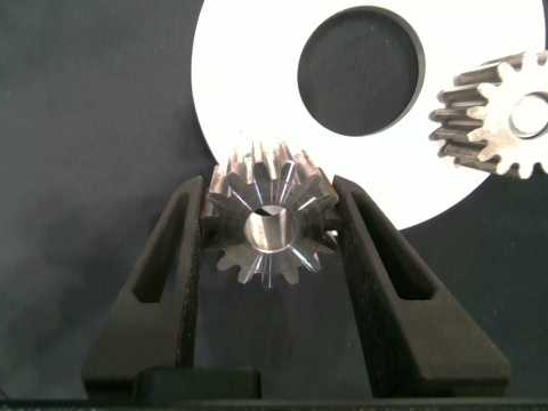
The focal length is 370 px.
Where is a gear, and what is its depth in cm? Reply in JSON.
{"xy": [517, 109], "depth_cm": 12.0}
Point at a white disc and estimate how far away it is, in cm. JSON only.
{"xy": [254, 32], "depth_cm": 14.4}
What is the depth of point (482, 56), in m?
0.139
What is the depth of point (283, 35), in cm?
14.6
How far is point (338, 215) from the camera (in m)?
0.111
